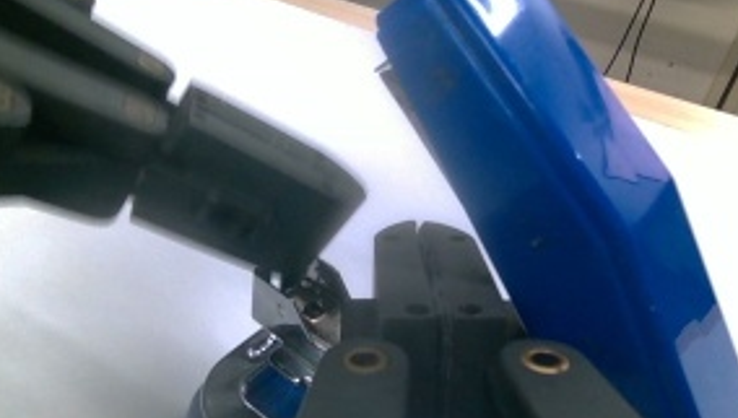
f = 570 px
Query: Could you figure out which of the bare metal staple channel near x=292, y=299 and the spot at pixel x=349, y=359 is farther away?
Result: the bare metal staple channel near x=292, y=299
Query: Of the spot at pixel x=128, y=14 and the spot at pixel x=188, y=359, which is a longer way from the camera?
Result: the spot at pixel x=128, y=14
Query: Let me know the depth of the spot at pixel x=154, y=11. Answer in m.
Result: about 0.373 m
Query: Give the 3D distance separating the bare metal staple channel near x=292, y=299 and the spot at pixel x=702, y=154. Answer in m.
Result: about 0.238 m
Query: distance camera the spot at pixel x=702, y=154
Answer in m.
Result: about 0.269 m
